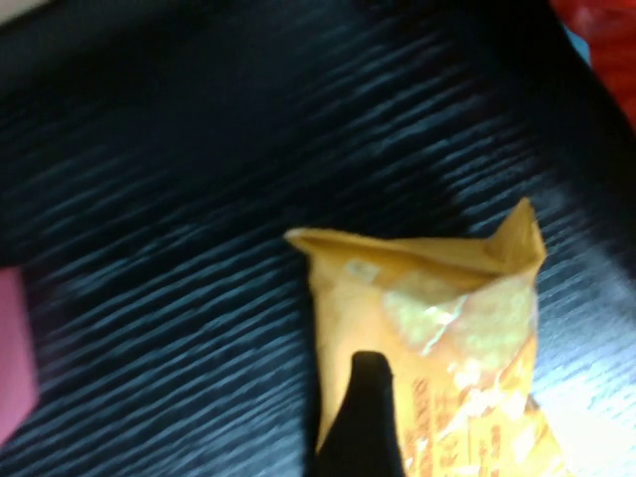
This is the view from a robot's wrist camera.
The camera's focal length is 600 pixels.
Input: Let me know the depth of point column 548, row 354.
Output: 19 cm
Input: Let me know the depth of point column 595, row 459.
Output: 20 cm
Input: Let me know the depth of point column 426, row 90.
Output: 18 cm
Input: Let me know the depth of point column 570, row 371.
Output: 19 cm
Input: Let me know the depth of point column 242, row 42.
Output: 17 cm
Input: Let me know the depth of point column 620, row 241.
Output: 19 cm
